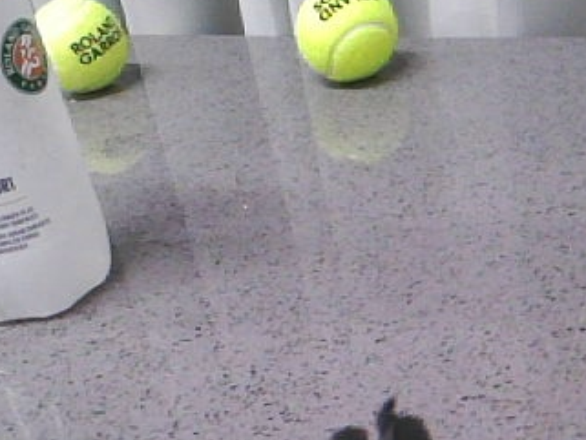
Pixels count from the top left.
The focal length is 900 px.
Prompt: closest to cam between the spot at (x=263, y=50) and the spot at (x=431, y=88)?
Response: The spot at (x=431, y=88), by the look of it.

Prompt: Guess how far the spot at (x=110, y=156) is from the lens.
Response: Estimated at 22.3 inches.

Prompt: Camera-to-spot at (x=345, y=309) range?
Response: Close to 15.2 inches.

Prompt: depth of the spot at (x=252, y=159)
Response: Close to 21.0 inches.

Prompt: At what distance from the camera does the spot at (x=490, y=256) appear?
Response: 15.9 inches, roughly.

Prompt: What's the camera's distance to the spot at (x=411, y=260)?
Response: I'd estimate 16.2 inches.

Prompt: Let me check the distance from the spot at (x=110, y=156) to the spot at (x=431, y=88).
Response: I'd say 8.2 inches.

